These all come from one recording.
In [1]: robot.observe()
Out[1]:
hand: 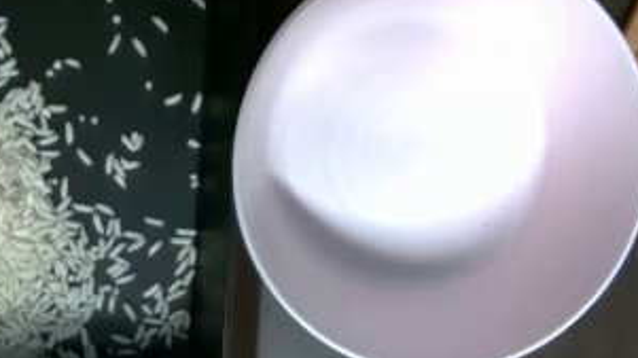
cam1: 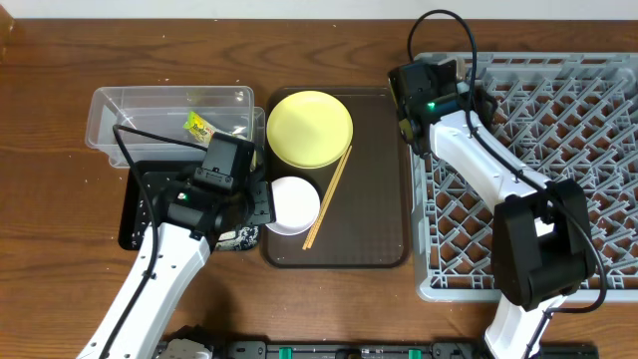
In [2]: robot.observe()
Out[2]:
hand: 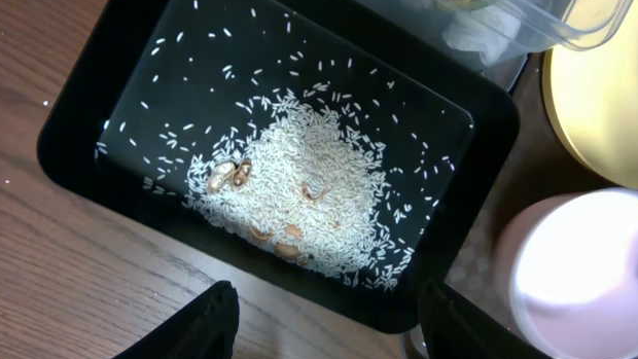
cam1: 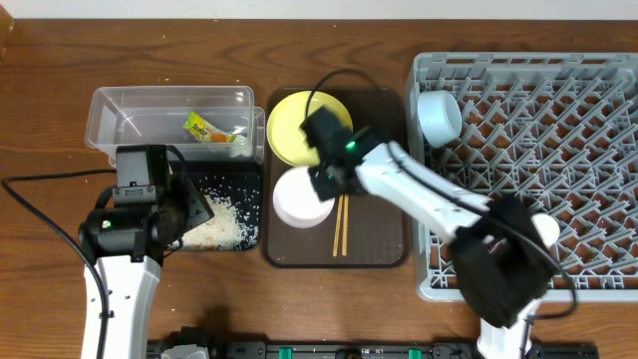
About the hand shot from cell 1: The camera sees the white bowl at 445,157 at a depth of 23.2 cm.
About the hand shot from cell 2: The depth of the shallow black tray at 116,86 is 23.3 cm.
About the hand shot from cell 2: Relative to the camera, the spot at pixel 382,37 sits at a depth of 23.0 cm.
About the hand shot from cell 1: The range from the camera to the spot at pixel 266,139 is 20.3 cm.
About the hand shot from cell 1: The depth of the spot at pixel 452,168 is 23.3 cm.
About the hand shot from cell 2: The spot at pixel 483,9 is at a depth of 19.8 cm.
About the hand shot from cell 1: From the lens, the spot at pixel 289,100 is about 20.9 cm away.
